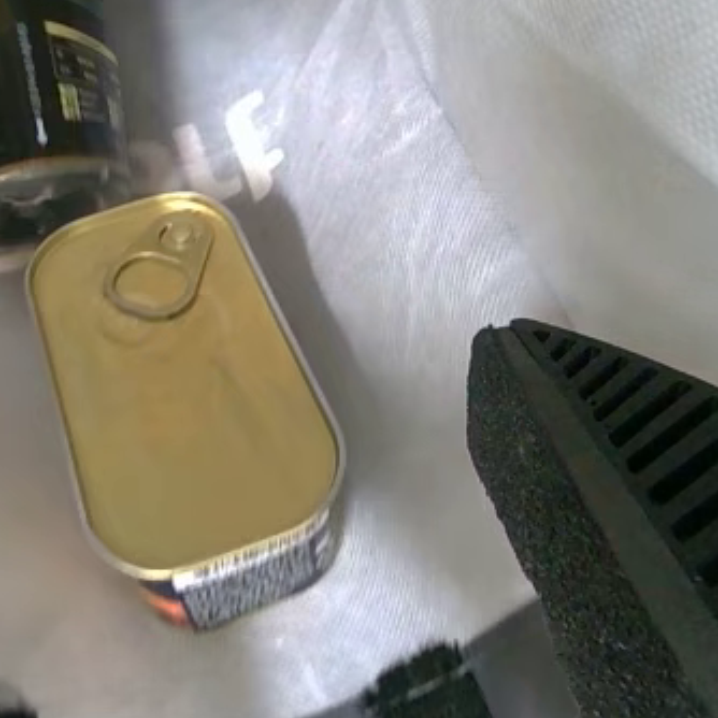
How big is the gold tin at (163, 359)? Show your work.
Physical size ≈ 10.7 cm
Opposite edges: (103, 214), (264, 605)
Size in the image = √((264 - 103)² + (605 - 214)²) = 423 px
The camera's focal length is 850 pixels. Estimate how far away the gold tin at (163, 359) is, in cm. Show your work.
Distance from the camera = focal length · physical size / size in the image = 850 · 10.7 / 423 = 21.5 cm
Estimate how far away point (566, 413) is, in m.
0.091
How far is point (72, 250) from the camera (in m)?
0.220
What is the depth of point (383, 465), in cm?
23.0
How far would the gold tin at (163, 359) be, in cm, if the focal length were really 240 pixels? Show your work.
Distance from the camera = focal length · physical size / size in the image = 240 · 10.7 / 423 = 6.1 cm
